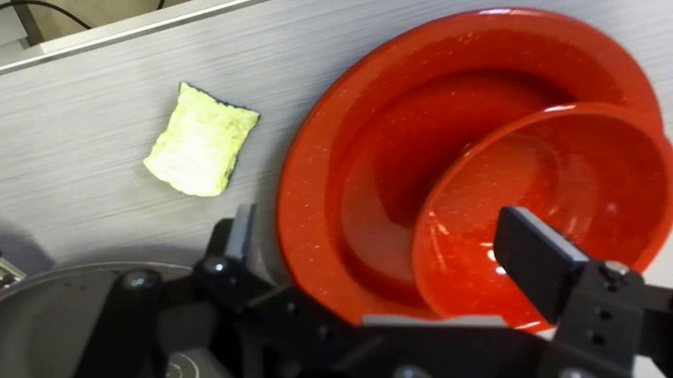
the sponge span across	5 centimeters
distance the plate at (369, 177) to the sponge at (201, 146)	12 centimeters
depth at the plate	30 centimeters
